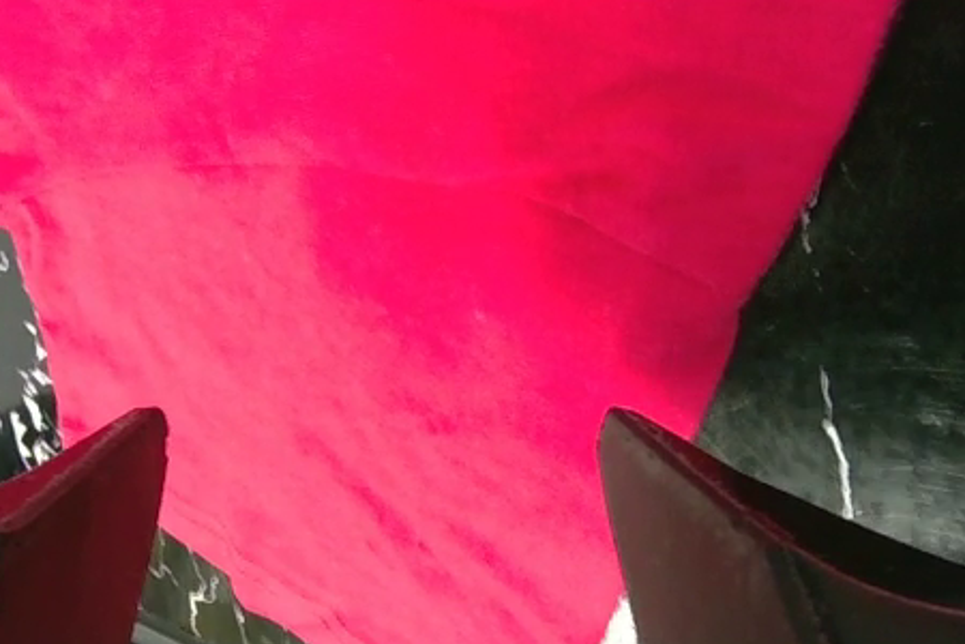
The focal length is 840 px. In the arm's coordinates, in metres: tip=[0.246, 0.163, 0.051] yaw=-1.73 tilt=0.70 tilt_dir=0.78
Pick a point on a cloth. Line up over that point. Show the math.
Cloth: pixel (397, 129)
Spot straight below the gripper: (484, 343)
Offset right in the picture ≈ -0.021 m
Offset up in the picture ≈ 0.043 m
Picture right, in the arm's axes = (cos(yaw), sin(yaw)) = (cos(-1.73), sin(-1.73)) = (-0.159, -0.987)
Picture up, in the arm's axes = (-sin(yaw), cos(yaw)) = (0.987, -0.159)
Move = offset right × picture right + offset up × picture up = -0.021 × (-0.159, -0.987) + 0.043 × (0.987, -0.159) = (0.046, 0.014) m
Target = tip + move = (0.246, 0.163) + (0.046, 0.014) = (0.292, 0.177) m
Distance to move = √(0.046² + 0.014²) = 0.048 m
Lined up before the move (within 0.02 m)? 0.048 ≥ 0.02, so no
